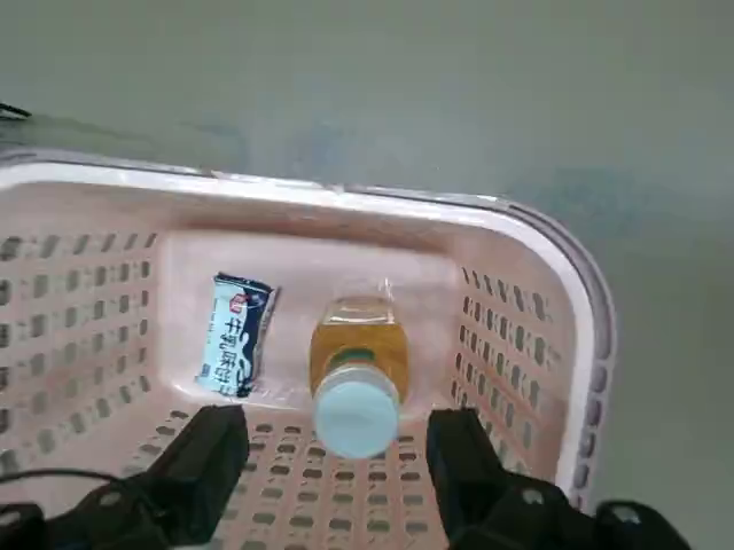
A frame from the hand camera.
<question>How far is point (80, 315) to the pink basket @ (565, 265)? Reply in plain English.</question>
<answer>Best guess: 27.2 cm.</answer>
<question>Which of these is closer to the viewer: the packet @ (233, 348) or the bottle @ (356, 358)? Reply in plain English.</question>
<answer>The bottle is closer.</answer>
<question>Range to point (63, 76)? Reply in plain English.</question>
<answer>Its depth is about 33.4 cm.</answer>
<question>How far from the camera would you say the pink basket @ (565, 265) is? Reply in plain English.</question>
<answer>It's roughly 17.9 cm from the lens.</answer>
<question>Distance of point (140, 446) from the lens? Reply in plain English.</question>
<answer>It's roughly 29.7 cm from the lens.</answer>
